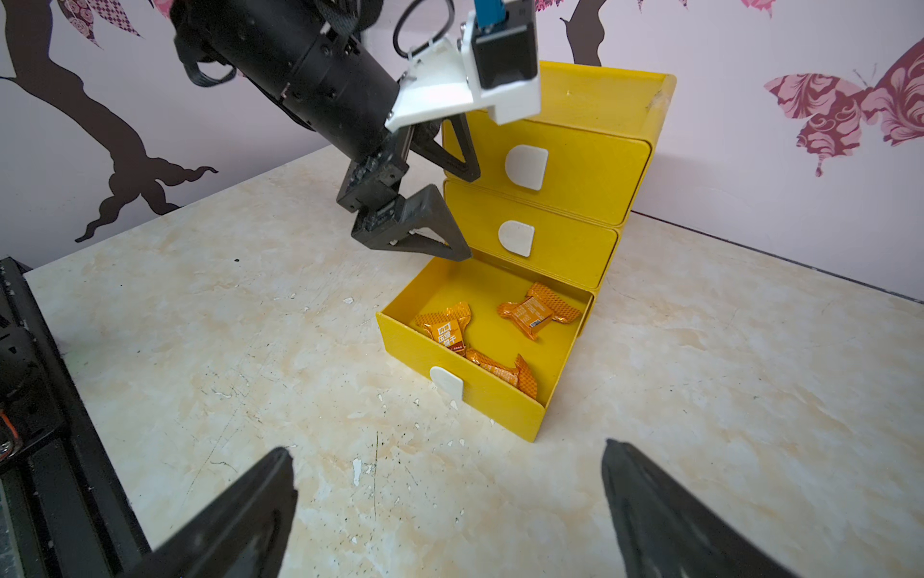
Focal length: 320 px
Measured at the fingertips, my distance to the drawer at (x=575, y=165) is 25.6 centimeters.
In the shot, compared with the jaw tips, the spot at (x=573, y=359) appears higher.
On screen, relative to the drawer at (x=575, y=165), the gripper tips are lower.
